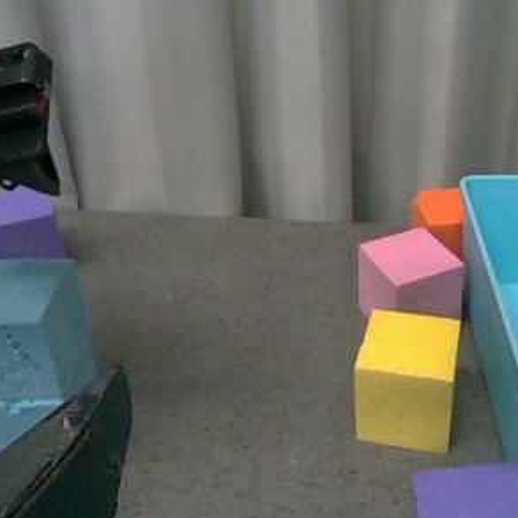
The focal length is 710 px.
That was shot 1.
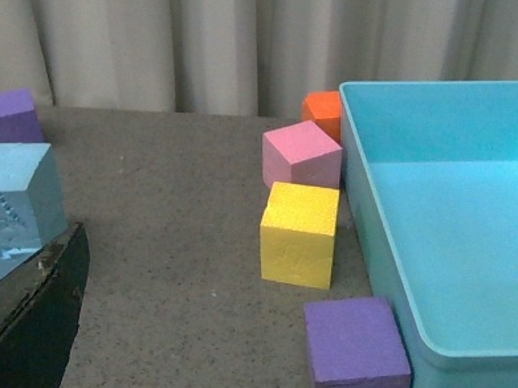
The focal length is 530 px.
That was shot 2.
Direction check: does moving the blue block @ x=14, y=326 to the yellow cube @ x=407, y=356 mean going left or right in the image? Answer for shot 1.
Right
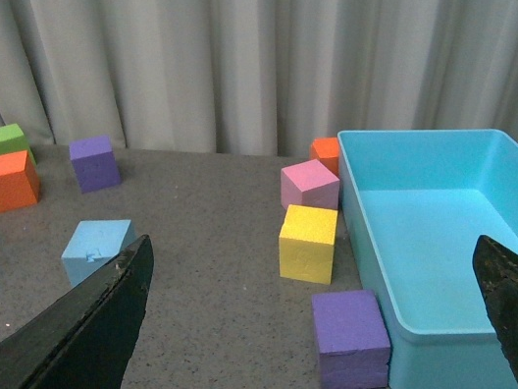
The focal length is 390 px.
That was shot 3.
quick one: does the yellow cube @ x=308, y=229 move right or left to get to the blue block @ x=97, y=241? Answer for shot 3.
Left
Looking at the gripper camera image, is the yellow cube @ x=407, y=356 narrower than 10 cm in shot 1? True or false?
True
